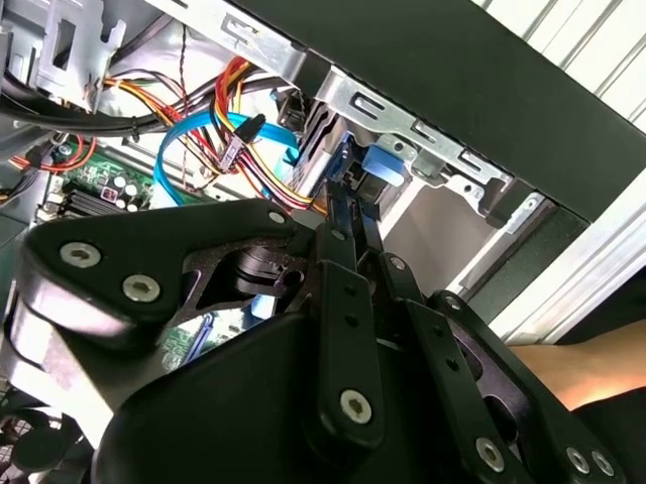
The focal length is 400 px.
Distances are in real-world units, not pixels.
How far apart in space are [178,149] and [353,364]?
279mm

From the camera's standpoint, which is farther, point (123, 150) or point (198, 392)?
point (123, 150)

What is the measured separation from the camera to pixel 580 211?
0.158 m

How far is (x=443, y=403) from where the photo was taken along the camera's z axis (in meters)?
0.073

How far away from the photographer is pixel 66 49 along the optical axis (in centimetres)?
22.3

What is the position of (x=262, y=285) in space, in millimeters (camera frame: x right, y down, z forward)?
(-16, 13, 111)

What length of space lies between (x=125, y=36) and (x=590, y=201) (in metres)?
0.285

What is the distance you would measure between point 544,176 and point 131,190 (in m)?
0.278

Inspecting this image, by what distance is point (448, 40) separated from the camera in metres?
0.125

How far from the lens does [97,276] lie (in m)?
0.067

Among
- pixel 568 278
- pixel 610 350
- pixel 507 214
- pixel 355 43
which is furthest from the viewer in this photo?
pixel 610 350

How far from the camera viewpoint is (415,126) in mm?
143

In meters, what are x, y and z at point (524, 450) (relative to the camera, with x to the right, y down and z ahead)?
(0.045, 0.046, 0.087)

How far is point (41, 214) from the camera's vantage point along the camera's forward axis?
11.84 inches

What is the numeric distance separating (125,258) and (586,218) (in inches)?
6.61

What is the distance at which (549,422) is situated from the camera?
0.282 feet

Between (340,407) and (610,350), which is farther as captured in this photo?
(610,350)

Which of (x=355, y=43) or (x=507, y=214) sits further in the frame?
(x=507, y=214)

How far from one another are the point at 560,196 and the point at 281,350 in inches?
5.25

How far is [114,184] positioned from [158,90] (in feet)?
0.281

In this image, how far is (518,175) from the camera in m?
0.150

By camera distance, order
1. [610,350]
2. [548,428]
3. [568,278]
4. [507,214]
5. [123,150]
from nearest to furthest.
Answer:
1. [548,428]
2. [507,214]
3. [123,150]
4. [568,278]
5. [610,350]

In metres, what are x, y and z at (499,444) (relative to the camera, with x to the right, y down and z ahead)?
(0.032, 0.036, 0.070)
